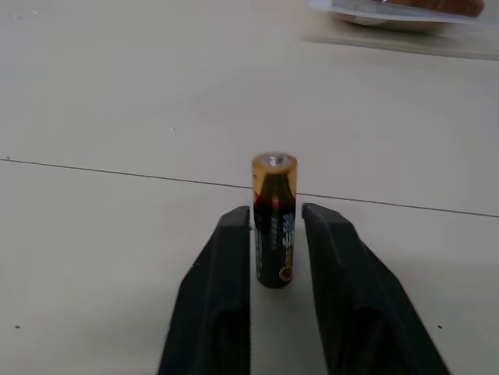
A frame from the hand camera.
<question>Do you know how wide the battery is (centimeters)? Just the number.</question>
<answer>1.2</answer>
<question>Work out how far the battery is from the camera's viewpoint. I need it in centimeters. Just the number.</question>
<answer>8.4</answer>
